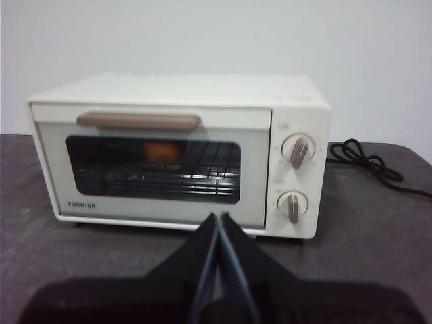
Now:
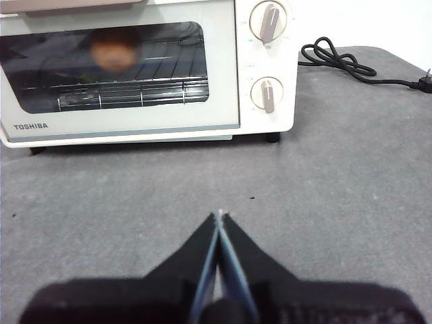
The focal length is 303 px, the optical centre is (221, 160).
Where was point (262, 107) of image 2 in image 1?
[287, 216]
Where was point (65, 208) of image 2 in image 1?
hidden
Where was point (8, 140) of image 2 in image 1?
[59, 213]
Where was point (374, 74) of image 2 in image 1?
[401, 179]
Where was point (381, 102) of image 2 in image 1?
[405, 213]
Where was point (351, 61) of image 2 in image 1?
[378, 162]
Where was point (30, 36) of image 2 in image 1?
[98, 138]
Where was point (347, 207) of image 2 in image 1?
out of view
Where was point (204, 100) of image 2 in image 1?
[235, 202]
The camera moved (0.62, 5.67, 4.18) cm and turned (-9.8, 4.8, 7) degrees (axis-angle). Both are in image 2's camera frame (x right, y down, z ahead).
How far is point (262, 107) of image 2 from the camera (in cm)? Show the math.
Match in image 1: (287, 216)
Lens distortion: small
With the camera's turn undone = (287, 216) rotated by (9.8, -4.8, -7) degrees = (263, 157)
Shift in y = 157 − 107 = 50 px
Pixels from centre = 157 − 160 = -3 px
Depth = (focal length × move down − pixels from centre × move ahead) ÷ shift = (303 × 5.67 − (-3) × 4.18) ÷ 50 = (1718.01 − (-12.54)) ÷ 50 = 1730.55 ÷ 50 = 34.6 cm
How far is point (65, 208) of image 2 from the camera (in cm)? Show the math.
Match in image 1: hidden, so can't triangulate
Depth by eye ≈ 31.7 cm
